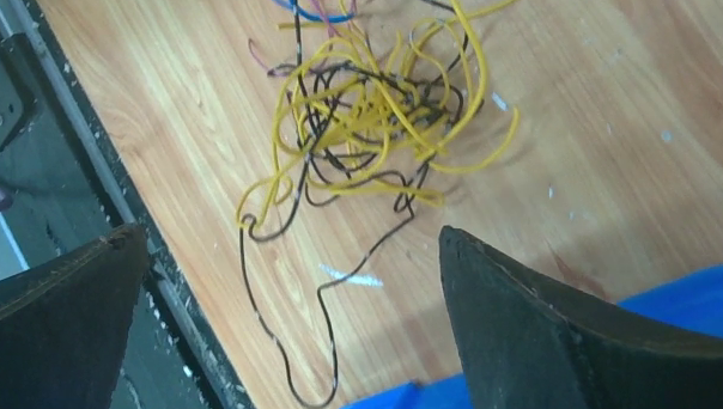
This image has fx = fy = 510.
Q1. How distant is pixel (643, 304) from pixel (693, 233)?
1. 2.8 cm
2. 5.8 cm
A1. 1.

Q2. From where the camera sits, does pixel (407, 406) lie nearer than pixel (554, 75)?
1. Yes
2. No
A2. 2.

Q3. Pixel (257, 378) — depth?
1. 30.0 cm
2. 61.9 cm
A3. 1.

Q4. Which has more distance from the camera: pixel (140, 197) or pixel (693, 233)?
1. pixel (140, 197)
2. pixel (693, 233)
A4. 1.

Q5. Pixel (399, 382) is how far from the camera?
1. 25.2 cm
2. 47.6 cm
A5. 1.

